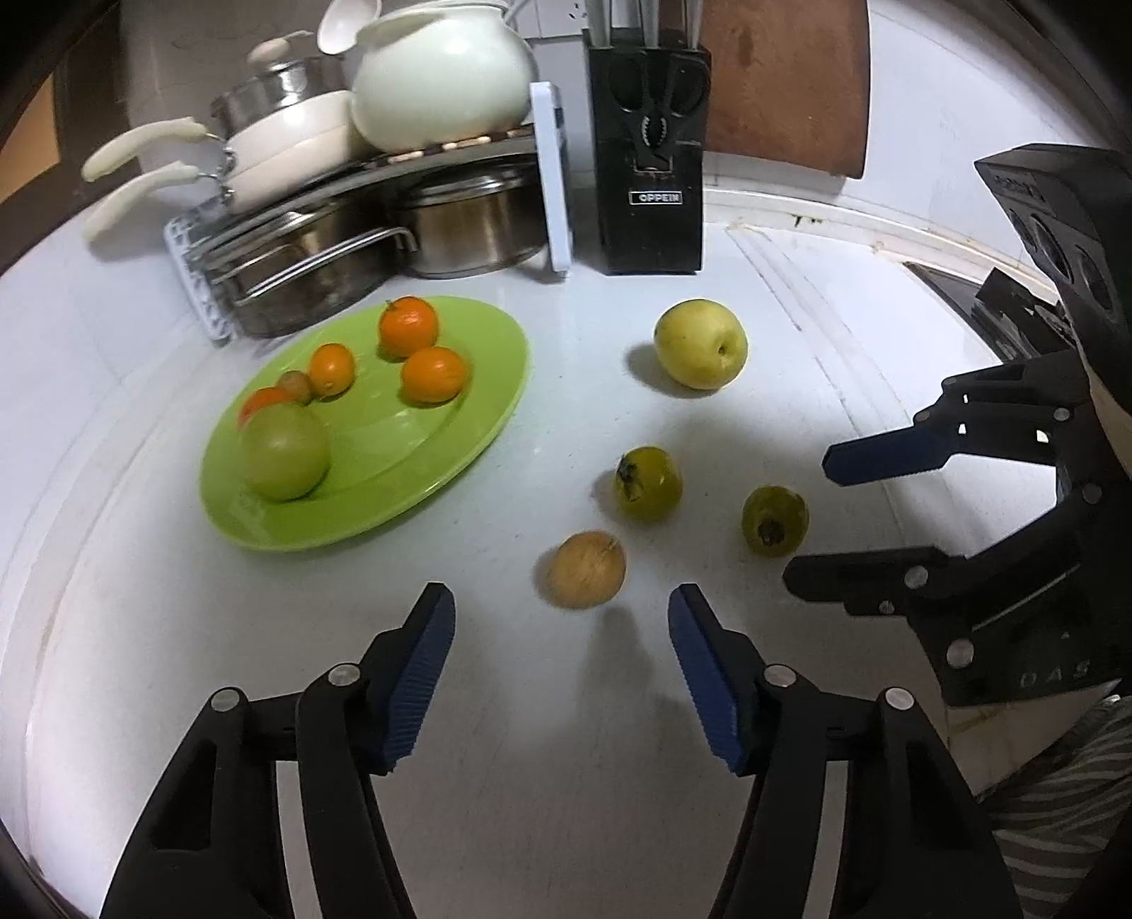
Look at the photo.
### For someone behind the camera facing the same way, is the big green fruit at x=285, y=453 on their left-hand side?
yes

### In standard image pixel coordinates, would the check x(the yellow apple) > x(the big green fruit at x=285, y=453) pass?
yes

### If the gripper ignored the item closer to the image's bottom edge, which of the round brown fruit at x=584, y=570 or the black knife block at x=651, y=156 would it pick?
the black knife block

### Turn the image upside down: which of the round brown fruit at x=584, y=570 or the black knife block at x=651, y=156 would now appear lower?
the black knife block

